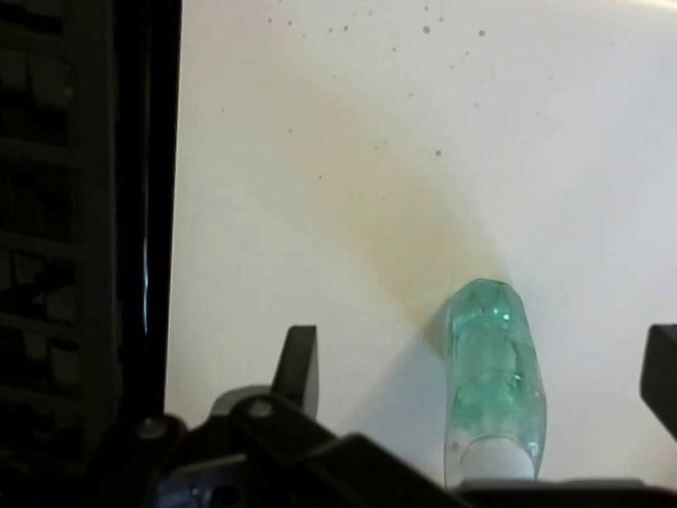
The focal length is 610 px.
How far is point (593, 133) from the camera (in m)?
0.294
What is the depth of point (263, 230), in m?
0.337
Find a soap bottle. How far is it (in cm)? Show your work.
Pixel: (495, 370)
Edge pixels: (445, 384), (542, 381)
Size in pixels = √((542 - 445)² + (384 - 381)²) = 97 px
Real size ≈ 4.3 cm
Distance from the camera = focal length × real size / size in pixels = 610 × 4.3 / 97 = 27.0 cm
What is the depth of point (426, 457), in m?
0.393
